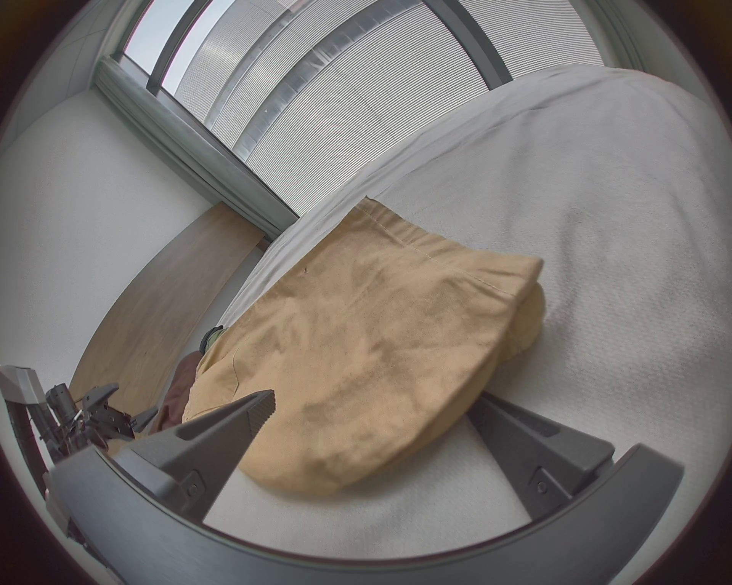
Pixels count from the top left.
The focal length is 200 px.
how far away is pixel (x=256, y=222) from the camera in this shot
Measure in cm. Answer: 116.5 centimetres
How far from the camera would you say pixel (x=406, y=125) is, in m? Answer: 0.798 metres
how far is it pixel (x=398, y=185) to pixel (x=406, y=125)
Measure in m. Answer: 0.845 metres
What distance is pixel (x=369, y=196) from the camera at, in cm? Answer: 37.6 centimetres
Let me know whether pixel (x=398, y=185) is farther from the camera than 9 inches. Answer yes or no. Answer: Yes
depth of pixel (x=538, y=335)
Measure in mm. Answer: 65 millimetres
